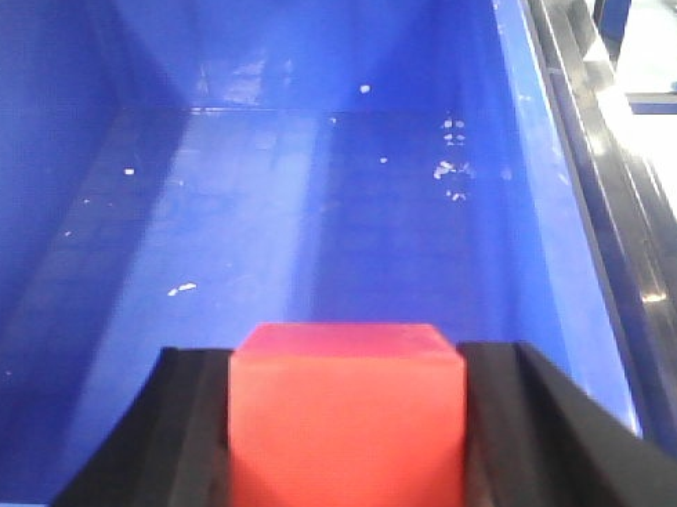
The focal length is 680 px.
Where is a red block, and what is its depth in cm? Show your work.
Position in the image: (348, 415)
Opposite edges: (230, 442), (463, 442)
Apparent span = 463 − 230 = 233 px
Physical span ≈ 3.2 cm
Distance = focal length × physical span / apparent span = 680 × 3.2 / 233 = 9.3 cm
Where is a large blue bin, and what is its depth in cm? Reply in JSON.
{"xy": [207, 131], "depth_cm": 61.4}
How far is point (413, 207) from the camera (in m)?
0.537
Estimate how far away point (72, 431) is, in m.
0.405
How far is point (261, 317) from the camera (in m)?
0.460
